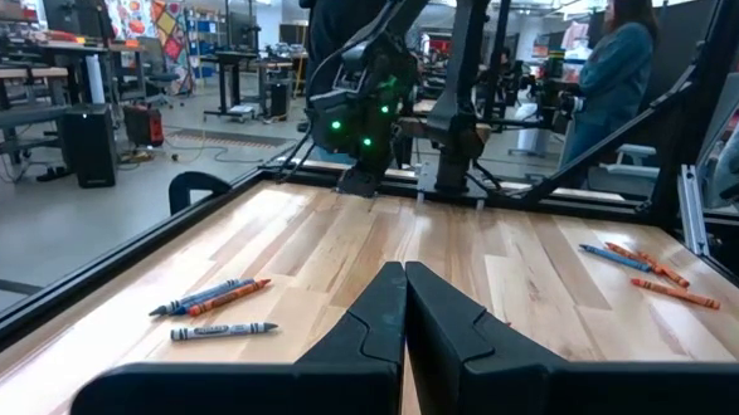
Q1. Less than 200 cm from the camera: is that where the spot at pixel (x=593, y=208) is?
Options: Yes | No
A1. Yes

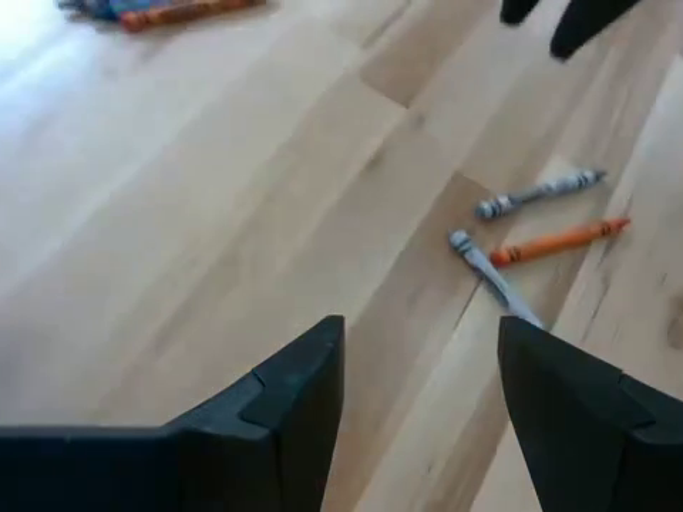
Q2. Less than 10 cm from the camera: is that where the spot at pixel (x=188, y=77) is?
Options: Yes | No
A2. No

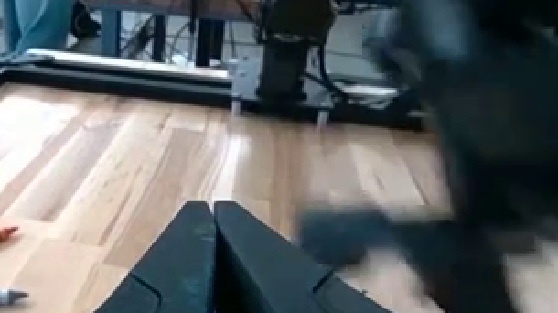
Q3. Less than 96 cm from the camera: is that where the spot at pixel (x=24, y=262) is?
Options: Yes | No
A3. Yes

